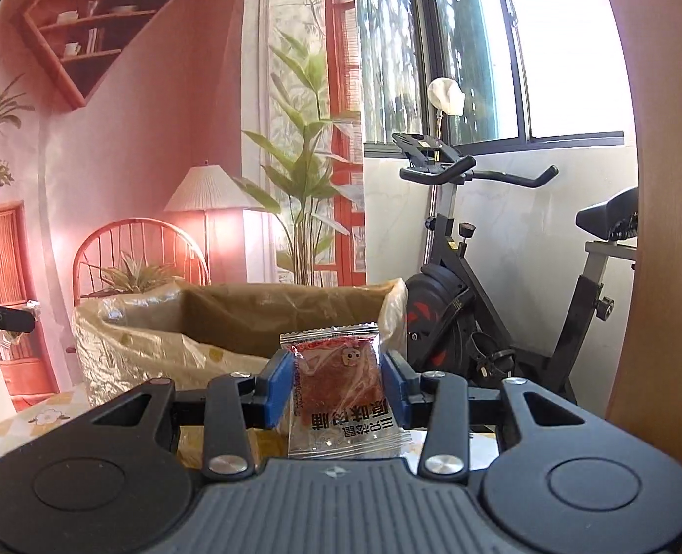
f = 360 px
* **depth order the spot at pixel 166,413 vs the spot at pixel 463,2 - farther:** spot at pixel 463,2
* **depth order the spot at pixel 120,416 vs the spot at pixel 481,222 - farther:** spot at pixel 481,222
* **depth order the spot at pixel 416,478 vs the spot at pixel 299,257 - farther:** spot at pixel 299,257
